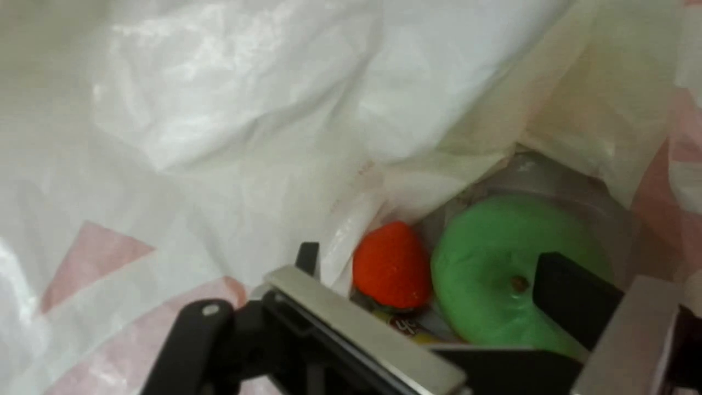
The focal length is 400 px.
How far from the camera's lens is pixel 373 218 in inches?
8.54

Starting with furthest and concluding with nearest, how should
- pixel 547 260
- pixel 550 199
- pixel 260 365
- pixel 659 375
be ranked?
pixel 550 199 → pixel 547 260 → pixel 260 365 → pixel 659 375

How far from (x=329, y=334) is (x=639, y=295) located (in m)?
0.093

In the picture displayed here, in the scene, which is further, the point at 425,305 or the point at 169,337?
the point at 425,305

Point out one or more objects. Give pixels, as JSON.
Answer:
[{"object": "yellow packet", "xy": [409, 327]}]

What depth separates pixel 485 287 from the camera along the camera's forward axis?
6.90 inches

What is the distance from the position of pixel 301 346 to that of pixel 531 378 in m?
0.052

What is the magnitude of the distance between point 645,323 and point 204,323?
0.106m

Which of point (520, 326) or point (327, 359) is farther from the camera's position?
point (520, 326)

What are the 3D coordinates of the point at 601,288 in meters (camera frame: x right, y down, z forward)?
(0.077, 0.028, 0.126)

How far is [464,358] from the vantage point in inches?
3.46

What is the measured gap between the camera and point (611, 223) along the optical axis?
20.2 cm

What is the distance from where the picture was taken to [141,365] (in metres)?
0.243

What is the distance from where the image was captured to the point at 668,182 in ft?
0.589

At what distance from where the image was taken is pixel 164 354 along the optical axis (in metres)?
0.084

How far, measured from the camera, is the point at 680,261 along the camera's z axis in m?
0.186

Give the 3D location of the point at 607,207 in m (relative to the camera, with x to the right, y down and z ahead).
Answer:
(0.128, 0.004, 0.202)

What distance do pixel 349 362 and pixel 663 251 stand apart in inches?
7.19
